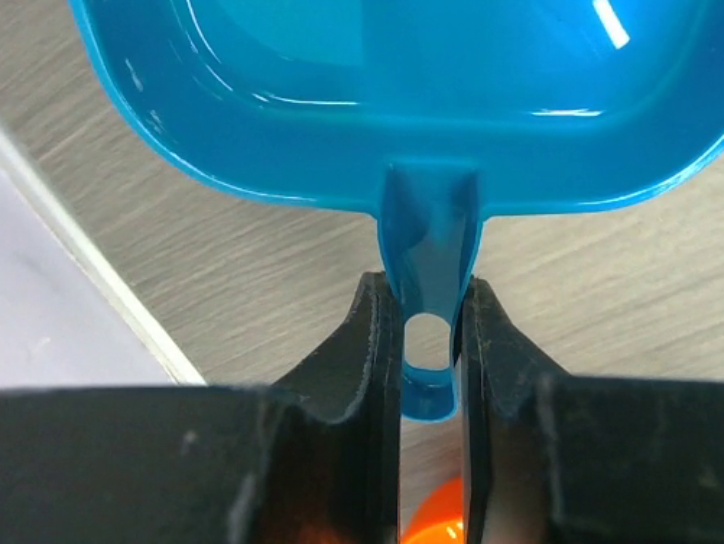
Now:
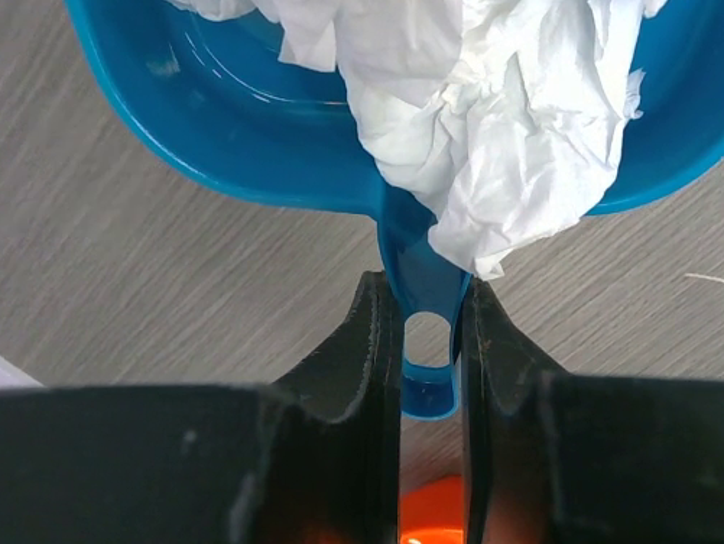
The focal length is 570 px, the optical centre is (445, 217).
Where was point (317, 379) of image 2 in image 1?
on the gripper
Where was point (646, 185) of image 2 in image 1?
moved
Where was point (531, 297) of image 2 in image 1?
[664, 314]
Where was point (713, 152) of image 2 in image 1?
moved
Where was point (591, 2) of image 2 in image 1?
out of view
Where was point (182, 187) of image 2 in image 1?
hidden
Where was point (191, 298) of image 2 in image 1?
[313, 216]
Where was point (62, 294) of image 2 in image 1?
[174, 172]
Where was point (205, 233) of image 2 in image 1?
hidden
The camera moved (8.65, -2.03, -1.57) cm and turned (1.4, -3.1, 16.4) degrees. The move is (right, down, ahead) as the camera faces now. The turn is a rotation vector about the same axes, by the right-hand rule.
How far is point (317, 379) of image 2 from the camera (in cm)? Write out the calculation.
Same point in image 1: it moves with the camera, so can't triangulate
Depth by eye ≈ 7.9 cm
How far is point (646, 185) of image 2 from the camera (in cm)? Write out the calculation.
Same point in image 1: it moved, so can't triangulate
Depth by eye ≈ 10.3 cm
